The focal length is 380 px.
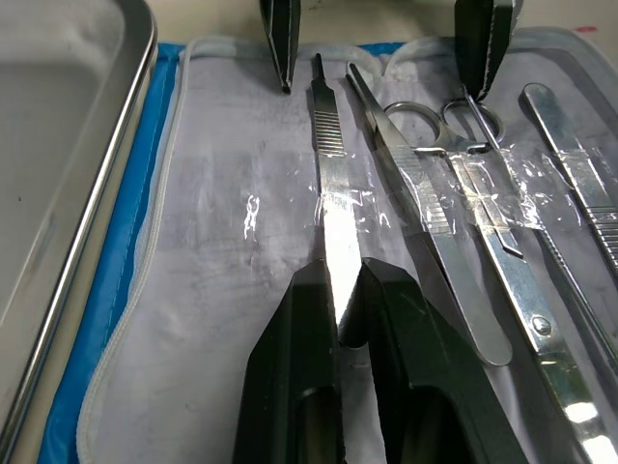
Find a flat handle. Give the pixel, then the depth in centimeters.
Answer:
(328, 168), 12.7 centimeters

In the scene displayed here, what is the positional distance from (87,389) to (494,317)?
0.107m

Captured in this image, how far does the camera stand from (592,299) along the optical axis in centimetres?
10.8

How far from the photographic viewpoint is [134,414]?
9.0 centimetres

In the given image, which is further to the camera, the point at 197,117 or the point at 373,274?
the point at 197,117

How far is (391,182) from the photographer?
125mm

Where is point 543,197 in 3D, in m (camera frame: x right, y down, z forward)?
(0.079, -0.011, 0.125)

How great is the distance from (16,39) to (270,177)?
0.466 feet

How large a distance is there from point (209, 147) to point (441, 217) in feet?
0.264

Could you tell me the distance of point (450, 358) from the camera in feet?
0.203

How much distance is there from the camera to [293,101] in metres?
0.143

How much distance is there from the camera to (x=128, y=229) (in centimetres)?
11.6

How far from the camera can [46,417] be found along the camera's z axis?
92 mm

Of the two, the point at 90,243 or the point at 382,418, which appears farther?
the point at 90,243

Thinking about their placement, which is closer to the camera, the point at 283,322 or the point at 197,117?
the point at 283,322

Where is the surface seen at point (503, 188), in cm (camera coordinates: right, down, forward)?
(6.5, -1.4, 12.6)

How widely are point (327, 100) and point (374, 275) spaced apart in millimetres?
84

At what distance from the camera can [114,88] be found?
150mm
